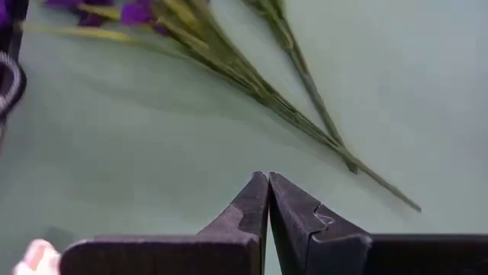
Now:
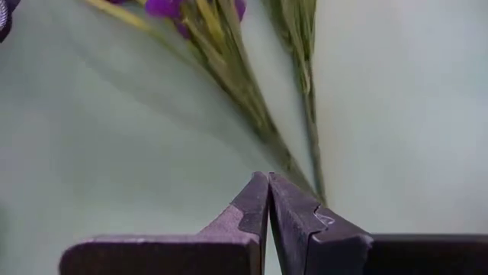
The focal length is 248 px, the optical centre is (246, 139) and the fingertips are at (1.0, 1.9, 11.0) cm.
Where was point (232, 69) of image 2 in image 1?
[216, 49]
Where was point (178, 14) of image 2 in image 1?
[151, 17]
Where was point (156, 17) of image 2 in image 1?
[133, 25]
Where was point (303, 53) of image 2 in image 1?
[275, 11]
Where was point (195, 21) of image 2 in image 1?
[168, 17]
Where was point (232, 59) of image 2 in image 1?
[213, 40]
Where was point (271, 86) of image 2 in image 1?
[256, 52]
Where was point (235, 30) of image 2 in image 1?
[206, 12]
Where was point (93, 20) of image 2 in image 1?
[85, 49]
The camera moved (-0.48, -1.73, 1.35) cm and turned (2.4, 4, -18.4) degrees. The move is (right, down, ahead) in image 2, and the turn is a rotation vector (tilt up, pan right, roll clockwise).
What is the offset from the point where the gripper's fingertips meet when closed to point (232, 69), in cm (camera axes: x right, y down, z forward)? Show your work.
Same point in image 1: (216, 49)
Lens distortion: small
Without the rotation = (216, 49) rotated by (-2.4, -4, 18.4) degrees = (227, 52)
Parallax in y = 52 − 69 = -17 px
Pixels from centre = 52 − 139 = -87 px
Depth = (focal length × move down − pixels from centre × move ahead) ÷ parallax = (248 × (-1.73) − (-87) × 1.35) ÷ (-17) = (-429.04 − (-117.45)) ÷ (-17) = -311.59 ÷ (-17) = 18.3 cm
Right of the camera = (x − centre x) × depth ÷ focal length = (232 − 246) × 18.3 ÷ 248 = -1.0 cm
Down from the camera = (y − centre y) × depth ÷ focal length = (69 − 139) × 18.3 ÷ 248 = -5.2 cm
Offset = (right, down, depth) − fingertips = (-1.0, -5.2, 18.3) − (1.0, 1.9, 11.0) = (-2.0, -7.1, 7.3) cm
If I closed now, would that point be between the fingertips? no
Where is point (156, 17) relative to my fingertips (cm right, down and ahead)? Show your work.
Same point in image 1: (133, 25)
Lens distortion: small
Without the rotation = (133, 25) rotated by (-2.4, -4, 18.4) degrees = (155, 2)
Parallax in y = 2 − 17 = -15 px
Pixels from centre = 2 − 139 = -137 px
Depth = (focal length × move down − pixels from centre × move ahead) ÷ parallax = (248 × (-1.73) − (-137) × 1.35) ÷ (-15) = (-429.04 − (-184.95)) ÷ (-15) = -244.09 ÷ (-15) = 16.3 cm
Right of the camera = (x − centre x) × depth ÷ focal length = (156 − 246) × 16.3 ÷ 248 = -5.9 cm
Down from the camera = (y − centre y) × depth ÷ focal length = (17 − 139) × 16.3 ÷ 248 = -8.0 cm
Offset = (right, down, depth) − fingertips = (-5.9, -8.0, 16.3) − (1.0, 1.9, 11.0) = (-6.9, -9.9, 5.3) cm
If I closed now, would that point be between the fingertips? no
